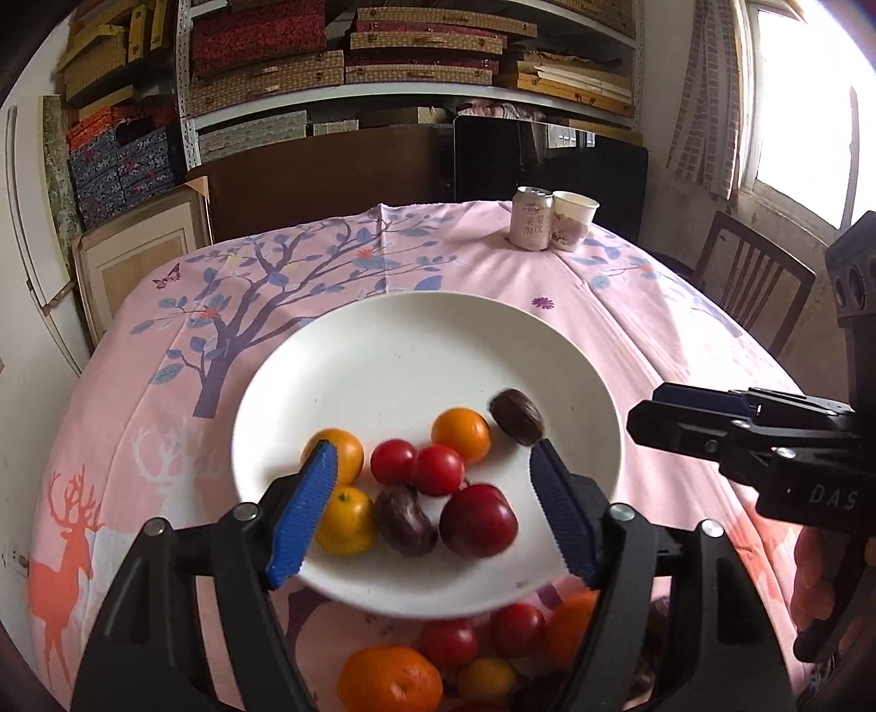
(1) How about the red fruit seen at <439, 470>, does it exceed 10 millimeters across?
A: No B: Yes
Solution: B
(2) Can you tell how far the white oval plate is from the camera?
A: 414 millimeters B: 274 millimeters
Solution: B
